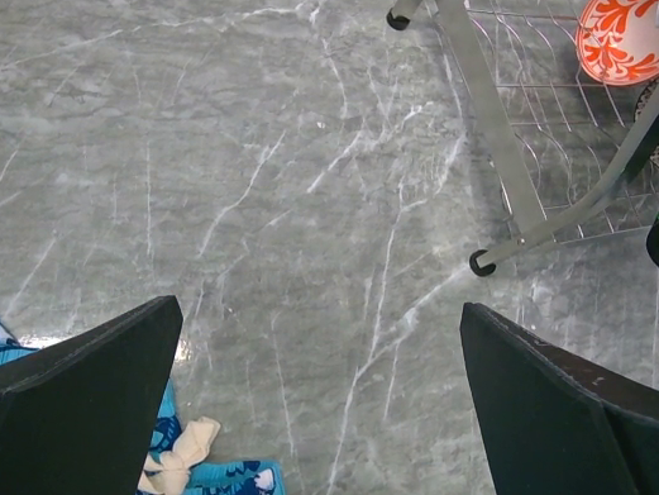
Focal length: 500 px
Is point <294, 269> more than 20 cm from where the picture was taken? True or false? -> True.
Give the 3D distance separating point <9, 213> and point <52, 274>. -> 5.0 cm.
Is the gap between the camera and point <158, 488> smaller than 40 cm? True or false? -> True.
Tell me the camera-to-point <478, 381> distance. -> 13.0 cm.
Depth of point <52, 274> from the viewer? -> 32.4 cm.
